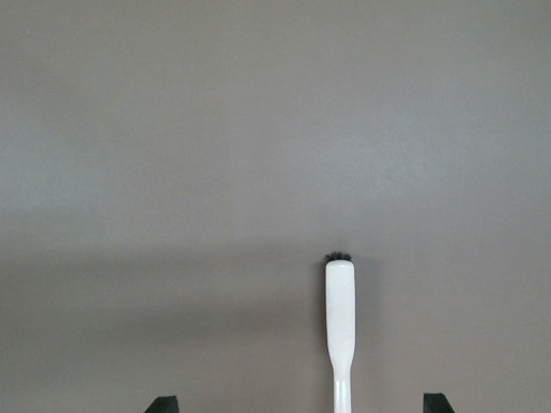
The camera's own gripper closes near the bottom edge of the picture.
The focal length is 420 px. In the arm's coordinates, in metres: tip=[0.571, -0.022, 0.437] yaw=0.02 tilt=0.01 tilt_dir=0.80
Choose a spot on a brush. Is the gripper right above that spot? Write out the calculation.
Brush: pixel (339, 265)
Spot straight below the gripper: (316, 260)
Offset right in the picture ≈ 0.031 m
Offset up in the picture ≈ -0.002 m
Picture right, in the arm's axes = (cos(yaw), sin(yaw)) = (cos(0.02), sin(0.02)) = (1.000, 0.020)
Picture up, in the arm's axes = (-sin(yaw), cos(yaw)) = (-0.020, 1.000)
Move = offset right × picture right + offset up × picture up = 0.031 × (1.000, 0.020) + (-0.002) × (-0.020, 1.000) = (0.031, -0.001) m
Target = tip + move = (0.571, -0.022) + (0.031, -0.001) = (0.602, -0.023) m
Distance to move = √(0.031² + (-0.001)²) = 0.031 m
Lined up (within 0.02 m)? 0.031 ≥ 0.02, so no
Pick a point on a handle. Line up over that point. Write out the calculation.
Handle: pixel (341, 383)
Spot straight below the gripper: (316, 260)
Offset right in the picture ≈ 0.032 m
Offset up in the picture ≈ -0.163 m
Picture right, in the arm's axes = (cos(yaw), sin(yaw)) = (cos(0.02), sin(0.02)) = (1.000, 0.020)
Picture up, in the arm's axes = (-sin(yaw), cos(yaw)) = (-0.020, 1.000)
Move = offset right × picture right + offset up × picture up = 0.032 × (1.000, 0.020) + (-0.163) × (-0.020, 1.000) = (0.035, -0.162) m
Target = tip + move = (0.571, -0.022) + (0.035, -0.162) = (0.606, -0.184) m
Distance to move = √(0.035² + (-0.162)²) = 0.166 m
Lined up already (within 0.02 m)? 0.166 ≥ 0.02, so no
